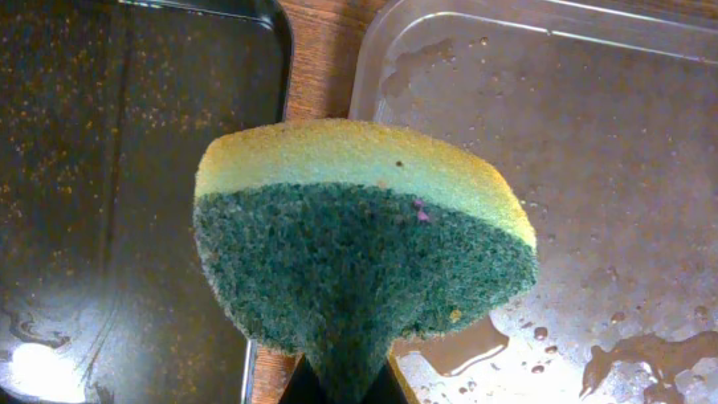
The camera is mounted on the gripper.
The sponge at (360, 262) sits 7.1 centimeters from the camera.
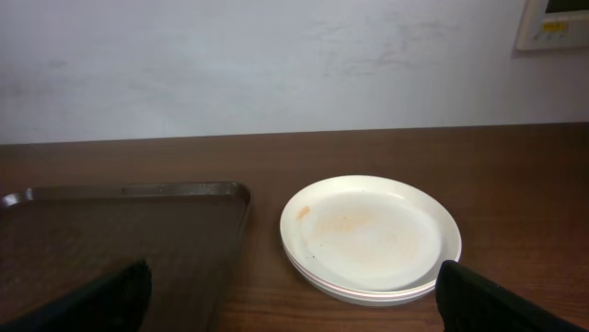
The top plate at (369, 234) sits 33.6 centimeters from the camera.
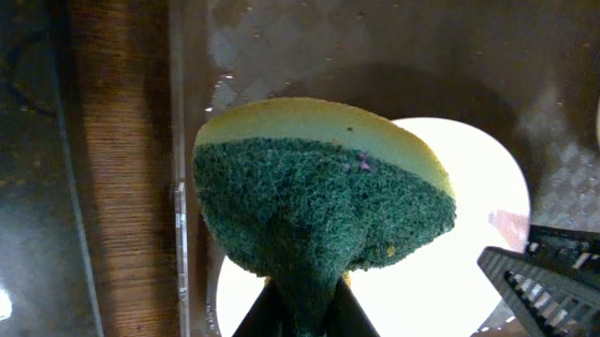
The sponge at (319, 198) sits 7.7 centimeters from the camera.
